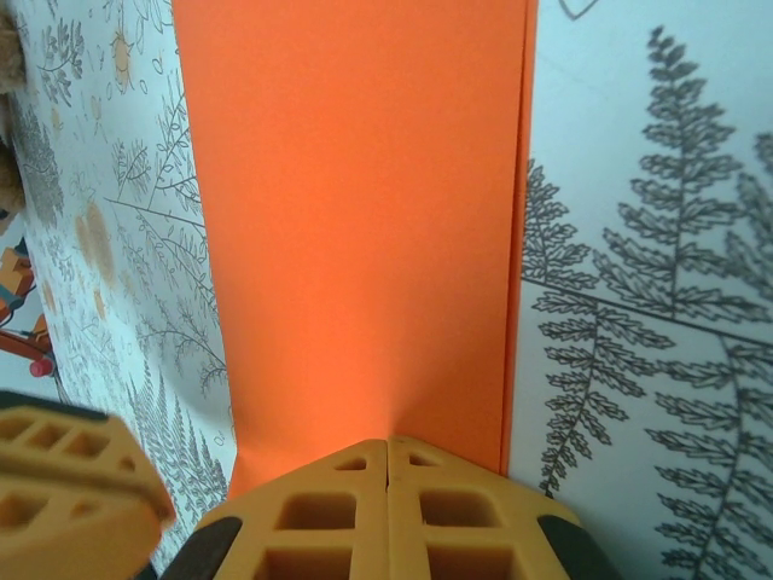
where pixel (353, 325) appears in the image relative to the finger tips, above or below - above
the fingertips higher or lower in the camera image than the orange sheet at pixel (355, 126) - lower
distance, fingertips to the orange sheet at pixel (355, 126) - 63 mm
